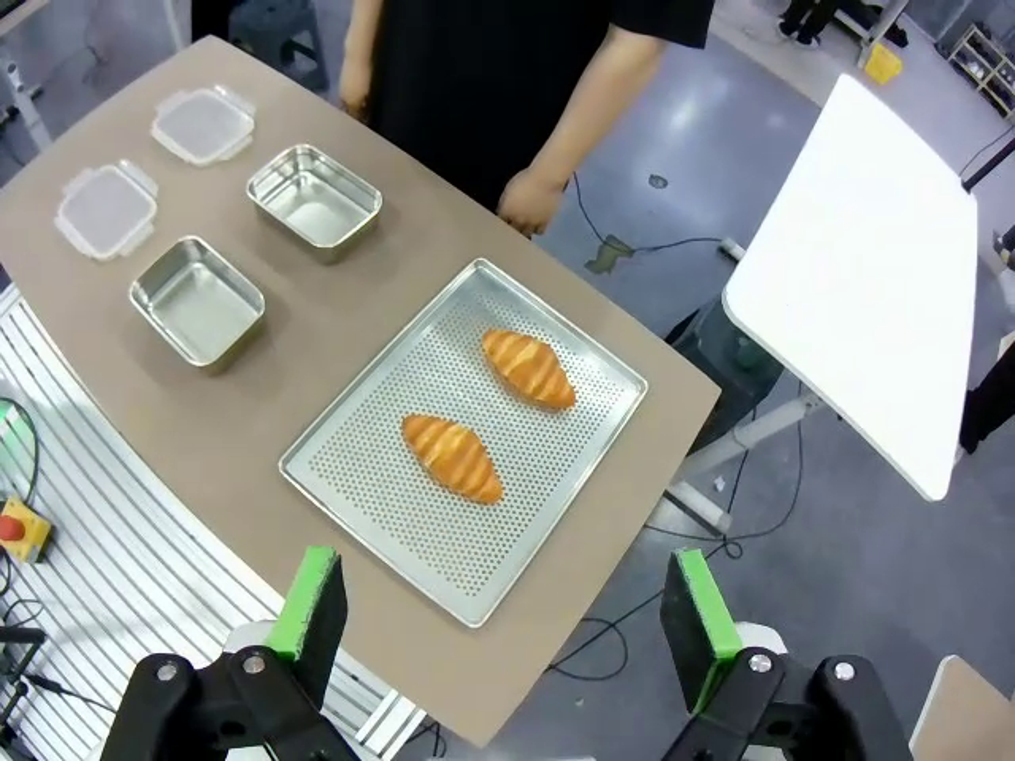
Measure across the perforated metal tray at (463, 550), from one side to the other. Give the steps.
Real span ≈ 30.9 cm
Edges: (372, 362), (565, 510)
Apparent span = √((565 - 372)² + (510 - 362)²) = 243 px
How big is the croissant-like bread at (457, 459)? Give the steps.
Real span ≈ 13.2 cm
Edges: (422, 416), (492, 502)
Apparent span = √((492 - 422)² + (502 - 416)²) = 111 px
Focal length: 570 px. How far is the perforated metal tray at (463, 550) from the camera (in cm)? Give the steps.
Distance from the camera = focal length × real span / apparent span = 570 × 30.9 / 243 = 72.5 cm
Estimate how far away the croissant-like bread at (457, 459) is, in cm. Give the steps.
Distance from the camera = focal length × real span / apparent span = 570 × 13.2 / 111 = 67.8 cm
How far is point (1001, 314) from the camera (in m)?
2.479
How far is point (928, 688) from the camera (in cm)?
160.8
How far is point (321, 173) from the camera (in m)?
0.802
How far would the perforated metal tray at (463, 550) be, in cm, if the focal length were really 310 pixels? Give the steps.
Distance from the camera = focal length × real span / apparent span = 310 × 30.9 / 243 = 39.4 cm
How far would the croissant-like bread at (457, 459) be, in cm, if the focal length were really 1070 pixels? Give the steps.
Distance from the camera = focal length × real span / apparent span = 1070 × 13.2 / 111 = 127.2 cm
